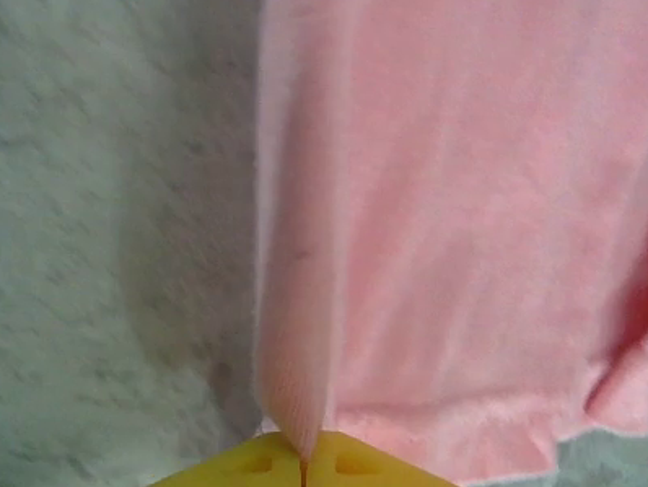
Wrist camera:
Of the point at [360, 315] and the point at [65, 220], which lies nearer to the camera?
That's the point at [65, 220].
How far does the point at [370, 438] lie from the point of view of this shot (cm)?
The point at [370, 438] sits about 12.1 cm away.
Please report the distance between the lens and the point at [399, 341]. (Unit: cm)
About 11.8 cm from the camera.
